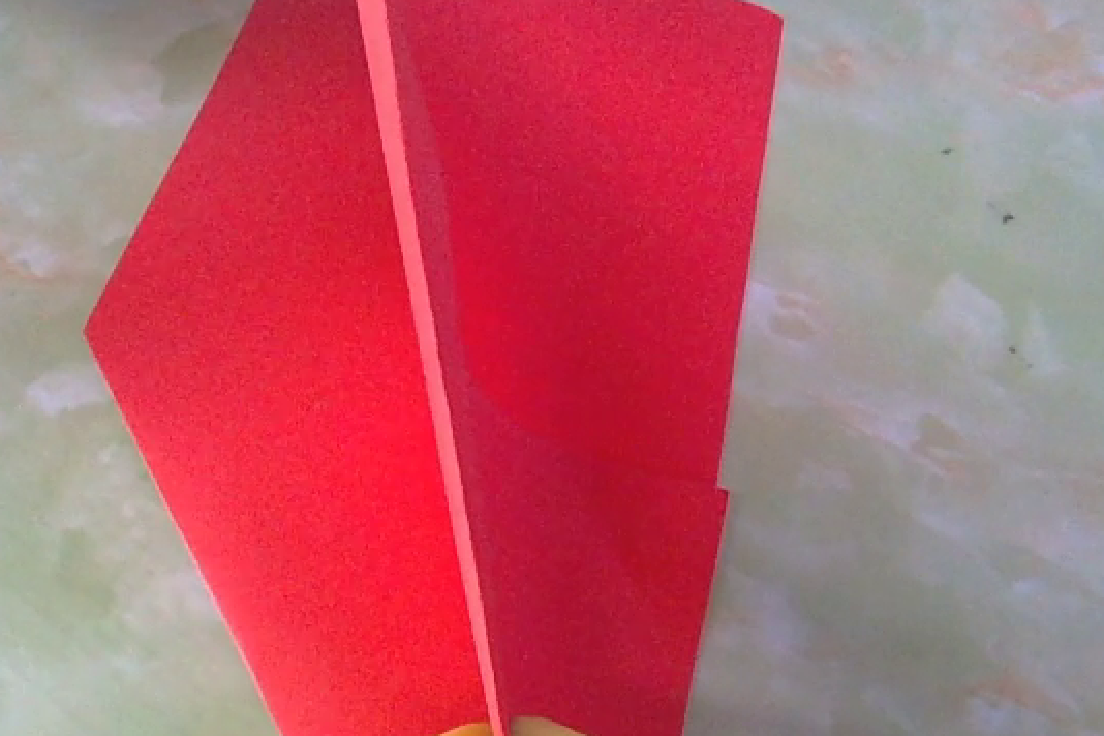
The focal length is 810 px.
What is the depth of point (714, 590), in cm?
11.7
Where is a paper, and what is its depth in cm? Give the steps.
Position in the image: (414, 325)
Endpoints: (90, 326), (726, 400)
Span in pixels = √((726 − 90)² + (400 − 326)²) = 640 px
Actual span ≈ 10.0 cm
Distance from the camera = focal length × actual span / span in pixels = 810 × 10.0 / 640 = 12.7 cm
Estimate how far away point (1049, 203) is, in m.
0.148
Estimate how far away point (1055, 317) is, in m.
0.139
